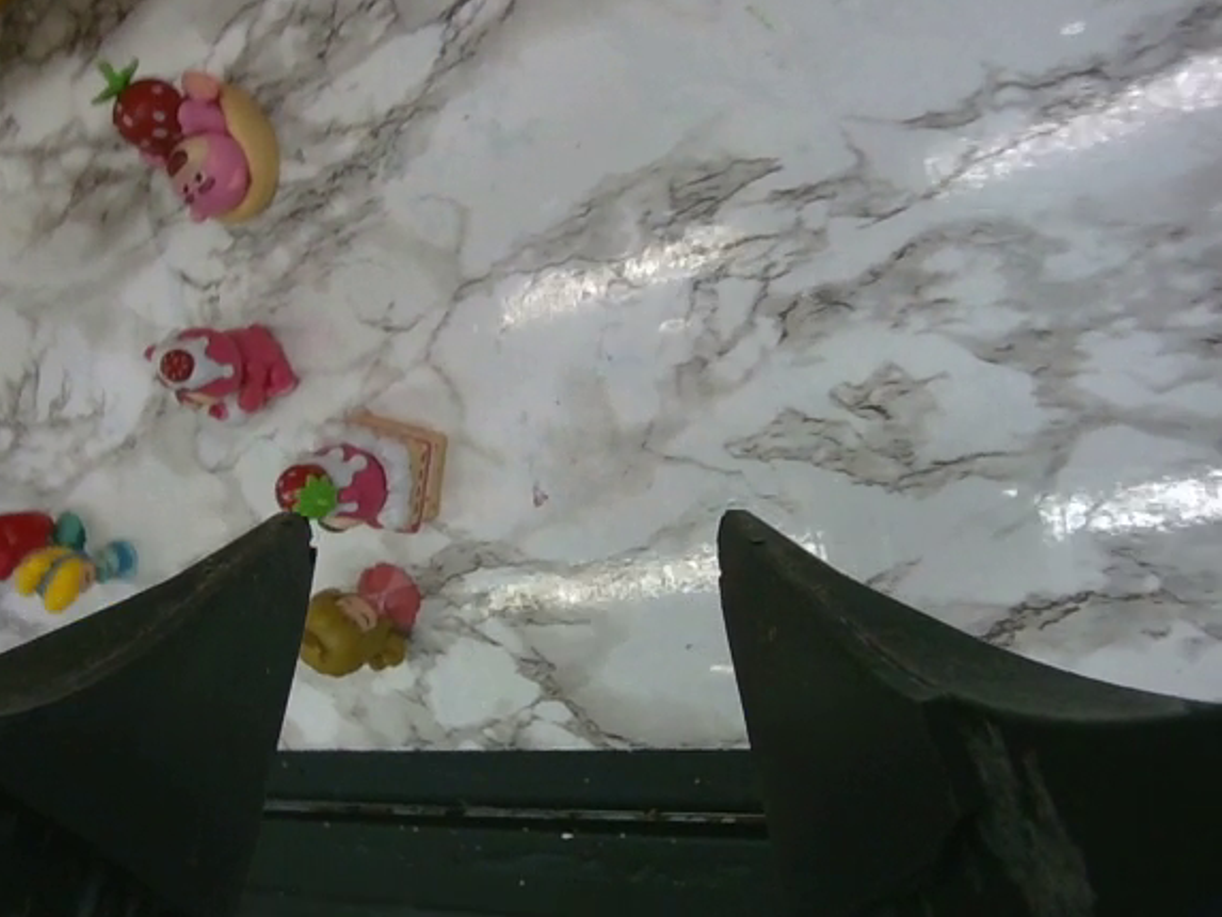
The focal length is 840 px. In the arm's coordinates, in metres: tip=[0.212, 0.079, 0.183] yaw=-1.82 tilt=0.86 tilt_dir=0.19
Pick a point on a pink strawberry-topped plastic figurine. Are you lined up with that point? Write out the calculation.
Pink strawberry-topped plastic figurine: pixel (205, 131)
Going straight down, the gripper lands at: (738, 422)
Gap right in the image ≈ -0.219 m
Gap up in the image ≈ 0.118 m
Image right, in the arm's axes = (cos(yaw), sin(yaw)) = (cos(-1.82), sin(-1.82)) = (-0.247, -0.969)
Image up, in the arm's axes = (-sin(yaw), cos(yaw)) = (0.969, -0.247)
Move = gap right × image right + gap up × image up = -0.219 × (-0.247, -0.969) + 0.118 × (0.969, -0.247) = (0.168, 0.183) m
Target = tip + move = (0.212, 0.079) + (0.168, 0.183) = (0.380, 0.262) m
Length of the move = √(0.168² + 0.183²) = 0.248 m
Lined up (within 0.02 m)? 0.248 ≥ 0.02, so no
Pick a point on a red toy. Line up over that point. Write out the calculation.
Red toy: pixel (233, 372)
Going straight down, the gripper lands at: (738, 422)
Gap right in the image ≈ -0.204 m
Gap up in the image ≈ 0.016 m
Image right, in the arm's axes = (cos(yaw), sin(yaw)) = (cos(-1.82), sin(-1.82)) = (-0.247, -0.969)
Image up, in the arm's axes = (-sin(yaw), cos(yaw)) = (0.969, -0.247)
Move = gap right × image right + gap up × image up = -0.204 × (-0.247, -0.969) + 0.016 × (0.969, -0.247) = (0.066, 0.194) m
Target = tip + move = (0.212, 0.079) + (0.066, 0.194) = (0.278, 0.273) m
Length of the move = √(0.066² + 0.194²) = 0.205 m
Lined up before moving (within 0.02 m)? 0.205 ≥ 0.02, so no
